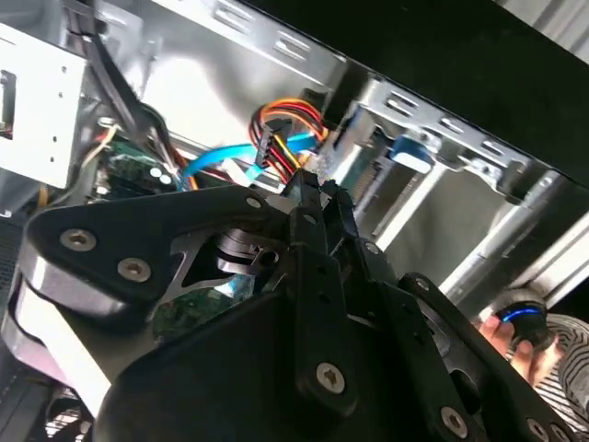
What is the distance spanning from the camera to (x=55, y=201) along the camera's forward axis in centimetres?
32.0

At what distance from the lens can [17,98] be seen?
141 millimetres

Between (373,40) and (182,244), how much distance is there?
0.092m

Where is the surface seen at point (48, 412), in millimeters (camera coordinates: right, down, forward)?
(-221, 174, 326)

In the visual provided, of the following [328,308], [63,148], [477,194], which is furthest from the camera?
[477,194]

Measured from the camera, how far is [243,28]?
4.86 inches

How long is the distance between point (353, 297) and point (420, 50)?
87mm

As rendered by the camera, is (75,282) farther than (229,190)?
No

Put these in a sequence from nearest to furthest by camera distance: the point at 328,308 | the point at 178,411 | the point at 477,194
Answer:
the point at 178,411 → the point at 328,308 → the point at 477,194

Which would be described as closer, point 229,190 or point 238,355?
point 238,355

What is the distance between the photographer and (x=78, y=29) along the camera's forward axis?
0.151 metres

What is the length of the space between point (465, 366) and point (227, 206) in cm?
7.9

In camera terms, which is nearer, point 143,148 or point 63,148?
point 63,148

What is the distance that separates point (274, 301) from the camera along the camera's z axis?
85mm

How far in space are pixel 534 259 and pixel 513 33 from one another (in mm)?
108

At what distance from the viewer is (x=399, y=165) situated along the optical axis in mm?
171

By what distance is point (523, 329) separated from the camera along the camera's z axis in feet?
1.340

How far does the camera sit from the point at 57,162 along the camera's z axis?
15.6 cm

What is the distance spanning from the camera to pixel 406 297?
0.099 m

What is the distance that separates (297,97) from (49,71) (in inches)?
7.83

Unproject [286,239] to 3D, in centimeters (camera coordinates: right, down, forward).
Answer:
(-0.2, 0.6, 10.9)

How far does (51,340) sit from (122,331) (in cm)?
1.4

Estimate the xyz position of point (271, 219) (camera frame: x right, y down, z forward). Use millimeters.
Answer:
(-7, 0, 115)
